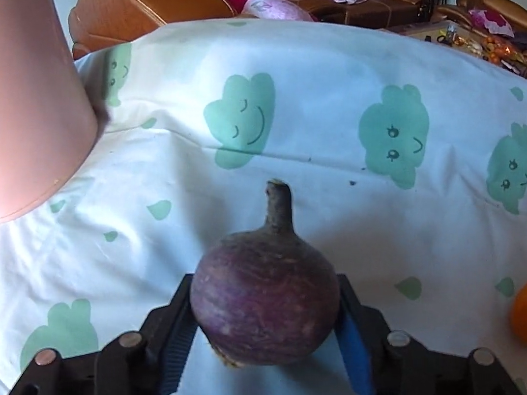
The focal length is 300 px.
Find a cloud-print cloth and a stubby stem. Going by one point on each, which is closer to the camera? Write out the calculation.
Cloud-print cloth: at (322, 116), depth ~ 17.3 cm
Stubby stem: at (279, 208), depth ~ 9.8 cm
Compare the depths: 9.8 < 17.3
Answer: stubby stem
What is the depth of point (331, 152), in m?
0.177
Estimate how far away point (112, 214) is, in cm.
14.7
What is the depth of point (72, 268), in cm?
12.7
